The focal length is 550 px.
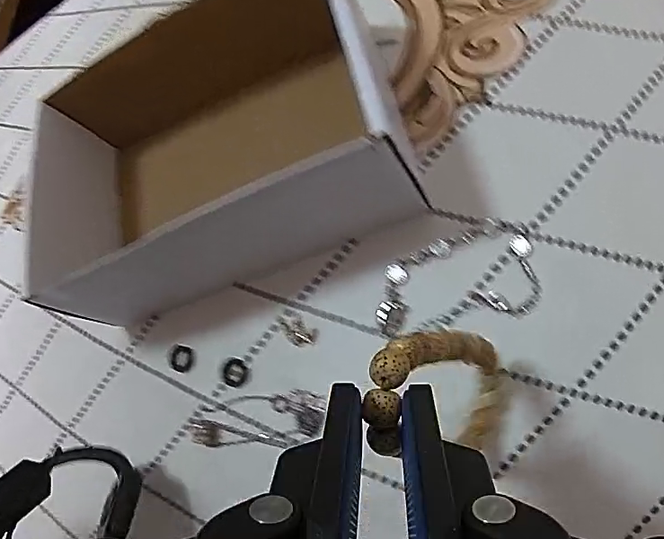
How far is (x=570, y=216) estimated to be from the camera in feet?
0.70

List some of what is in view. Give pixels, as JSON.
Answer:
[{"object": "tan wooden bead bracelet", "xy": [445, 346]}]

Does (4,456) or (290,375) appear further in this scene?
(4,456)

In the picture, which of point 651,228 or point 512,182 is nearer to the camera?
point 651,228

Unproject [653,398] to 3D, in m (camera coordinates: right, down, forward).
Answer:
(0.121, 0.050, 0.181)

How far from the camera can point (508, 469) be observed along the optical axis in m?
0.20

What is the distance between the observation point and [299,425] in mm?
235

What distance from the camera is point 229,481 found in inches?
9.50

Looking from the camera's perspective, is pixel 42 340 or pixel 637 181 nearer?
pixel 637 181

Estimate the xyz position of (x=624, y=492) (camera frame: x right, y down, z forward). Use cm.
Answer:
(10.9, 8.5, 17.6)

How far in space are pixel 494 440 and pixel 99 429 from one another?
0.21m

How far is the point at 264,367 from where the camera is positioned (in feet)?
0.82

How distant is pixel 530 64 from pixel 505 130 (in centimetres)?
3.9

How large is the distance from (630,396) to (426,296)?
93 millimetres

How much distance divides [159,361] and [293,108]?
0.486 ft

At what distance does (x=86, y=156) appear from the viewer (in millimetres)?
296

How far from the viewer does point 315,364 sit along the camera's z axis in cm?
24.0

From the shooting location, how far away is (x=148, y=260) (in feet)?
0.72
